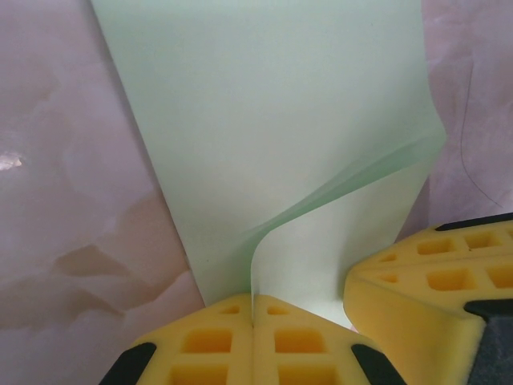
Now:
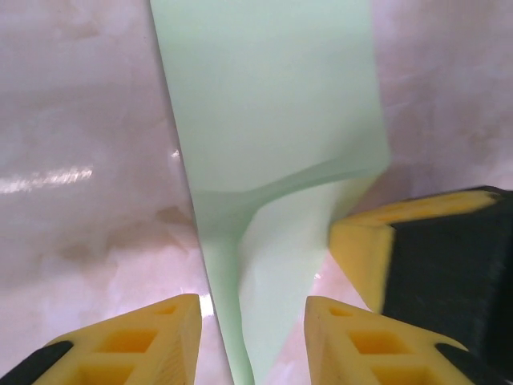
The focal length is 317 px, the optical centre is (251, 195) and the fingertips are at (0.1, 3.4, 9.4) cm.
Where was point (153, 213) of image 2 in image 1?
[50, 261]
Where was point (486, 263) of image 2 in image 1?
out of view
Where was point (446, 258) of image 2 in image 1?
out of view
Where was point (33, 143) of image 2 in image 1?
out of view
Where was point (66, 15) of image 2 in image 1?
out of view
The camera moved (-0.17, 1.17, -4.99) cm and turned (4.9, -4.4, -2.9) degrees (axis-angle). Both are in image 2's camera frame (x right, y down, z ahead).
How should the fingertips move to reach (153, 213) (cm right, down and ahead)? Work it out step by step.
Match in image 1: (50, 261)
Lens distortion: small
Corrected for the turn = (50, 261) rotated by (-4.9, 4.4, 2.9) degrees = (75, 277)
Shift in x = 75 − 153 = -78 px
Pixels from centre = 75 − 251 = -176 px
Depth = (focal length × move right − pixels from centre × move ahead) ÷ shift = (317 × (-0.17) − (-176) × (-4.99)) ÷ (-78) = (-53.89 − 878.24) ÷ (-78) = -932.13 ÷ (-78) = 12.0 cm
Right of the camera = (x − centre x) × depth ÷ focal length = (153 − 251) × 12.0 ÷ 317 = -3.7 cm
Down from the camera = (y − centre y) × depth ÷ focal length = (213 − 195) × 12.0 ÷ 317 = 0.7 cm
From the fingertips = (right, down, depth) − fingertips = (-3.7, 0.7, 12.0) − (0.1, 3.4, 9.4) = (-3.8, -2.7, 2.6) cm
Would the fingertips close on that exact spot? no
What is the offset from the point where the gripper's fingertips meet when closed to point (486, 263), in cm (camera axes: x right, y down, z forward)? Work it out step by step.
Match in image 1: out of view, so can't triangulate
Depth by eye ≈ 9.2 cm
Right of the camera ≈ 7.0 cm
Down from the camera ≈ 2.0 cm
From the fingertips = (right, down, depth) − fingertips = (7.0, 2.0, 9.2) − (0.1, 3.4, 9.4) = (6.9, -1.4, -0.2) cm
Would the fingertips close on that exact spot? no
